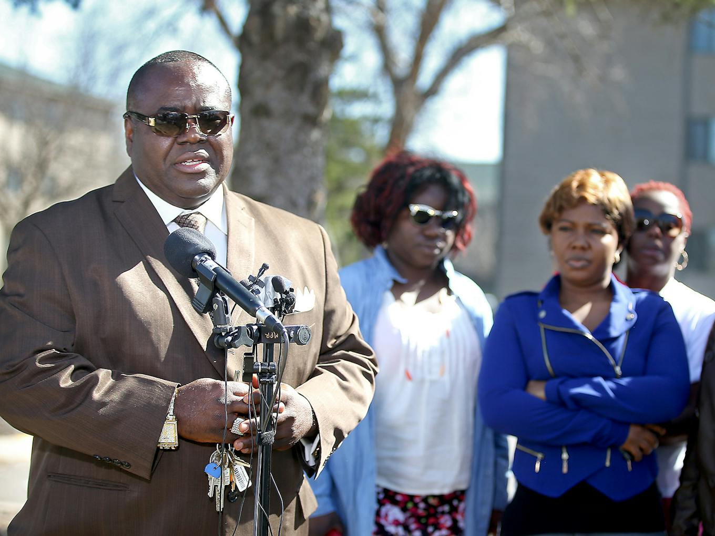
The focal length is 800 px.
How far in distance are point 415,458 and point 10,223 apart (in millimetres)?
19039

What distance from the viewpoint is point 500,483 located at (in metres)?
4.08

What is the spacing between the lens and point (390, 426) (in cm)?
395

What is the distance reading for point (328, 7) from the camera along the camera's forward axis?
624cm

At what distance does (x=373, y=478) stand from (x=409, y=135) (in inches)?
505

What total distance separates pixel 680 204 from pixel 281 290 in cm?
286

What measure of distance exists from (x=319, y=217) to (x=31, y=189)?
51.1ft

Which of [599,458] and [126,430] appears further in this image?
[599,458]

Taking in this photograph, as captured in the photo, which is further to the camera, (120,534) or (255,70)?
(255,70)

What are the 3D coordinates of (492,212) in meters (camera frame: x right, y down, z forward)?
(6.55, -2.69, 38.66)

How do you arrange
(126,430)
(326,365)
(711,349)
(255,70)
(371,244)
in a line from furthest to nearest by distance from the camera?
1. (255,70)
2. (371,244)
3. (711,349)
4. (326,365)
5. (126,430)

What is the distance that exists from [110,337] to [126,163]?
23.9m

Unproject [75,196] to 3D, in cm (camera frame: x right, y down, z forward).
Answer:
(-819, -209, 2320)

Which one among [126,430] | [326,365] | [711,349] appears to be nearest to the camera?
[126,430]

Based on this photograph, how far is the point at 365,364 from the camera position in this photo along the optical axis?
122 inches

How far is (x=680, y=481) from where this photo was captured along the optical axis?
3674 millimetres

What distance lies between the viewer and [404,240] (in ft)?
13.9

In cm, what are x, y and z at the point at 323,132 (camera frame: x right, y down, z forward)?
(-27, -105, 617)

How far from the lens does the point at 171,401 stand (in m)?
2.49

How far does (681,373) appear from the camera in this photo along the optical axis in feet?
11.7

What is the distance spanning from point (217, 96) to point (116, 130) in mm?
21206

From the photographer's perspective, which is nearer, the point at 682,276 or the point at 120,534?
the point at 120,534

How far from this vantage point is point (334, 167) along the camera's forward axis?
2175cm
